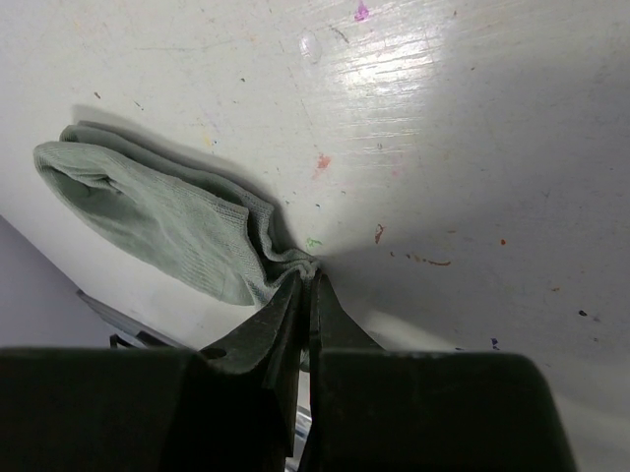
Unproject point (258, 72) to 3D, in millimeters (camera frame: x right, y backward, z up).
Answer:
(-16, -97, 41)

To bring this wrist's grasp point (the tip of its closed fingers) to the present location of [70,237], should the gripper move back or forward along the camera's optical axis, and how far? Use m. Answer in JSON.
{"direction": "forward", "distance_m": 0.222}

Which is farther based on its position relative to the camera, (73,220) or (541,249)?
(73,220)

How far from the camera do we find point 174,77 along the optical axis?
0.12 meters

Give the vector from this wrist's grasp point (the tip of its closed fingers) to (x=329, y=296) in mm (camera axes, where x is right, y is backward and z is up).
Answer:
(7, 33, 0)

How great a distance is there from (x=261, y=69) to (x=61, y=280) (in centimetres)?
68.6

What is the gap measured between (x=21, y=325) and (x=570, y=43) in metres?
0.76

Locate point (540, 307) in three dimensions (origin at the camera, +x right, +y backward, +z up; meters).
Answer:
(0.057, -0.101, -0.019)

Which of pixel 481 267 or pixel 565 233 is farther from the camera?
pixel 481 267

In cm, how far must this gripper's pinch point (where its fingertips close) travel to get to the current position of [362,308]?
2.4

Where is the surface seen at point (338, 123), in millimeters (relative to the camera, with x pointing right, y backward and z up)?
(4, -95, 27)

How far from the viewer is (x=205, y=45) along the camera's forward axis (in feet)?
0.33

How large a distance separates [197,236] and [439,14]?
128mm

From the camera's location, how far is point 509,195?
0.08 meters

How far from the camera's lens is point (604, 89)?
0.199 feet

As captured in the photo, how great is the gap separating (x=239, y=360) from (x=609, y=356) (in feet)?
0.31

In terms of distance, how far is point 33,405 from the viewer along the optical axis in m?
0.03

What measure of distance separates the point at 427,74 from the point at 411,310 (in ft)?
0.28

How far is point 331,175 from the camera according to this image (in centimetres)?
10.9

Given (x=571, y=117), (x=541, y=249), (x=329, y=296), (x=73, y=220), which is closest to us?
(x=571, y=117)

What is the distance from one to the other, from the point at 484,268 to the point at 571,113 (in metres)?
0.05

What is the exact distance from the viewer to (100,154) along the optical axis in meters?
0.16

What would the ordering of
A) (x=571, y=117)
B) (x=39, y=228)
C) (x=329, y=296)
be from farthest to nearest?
(x=39, y=228) > (x=329, y=296) > (x=571, y=117)

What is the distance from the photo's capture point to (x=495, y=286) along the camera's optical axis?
105 mm

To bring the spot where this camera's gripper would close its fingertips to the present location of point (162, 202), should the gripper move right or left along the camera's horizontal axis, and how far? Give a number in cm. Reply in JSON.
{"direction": "left", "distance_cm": 6.1}

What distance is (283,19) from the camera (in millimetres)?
83

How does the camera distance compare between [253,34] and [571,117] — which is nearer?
[571,117]
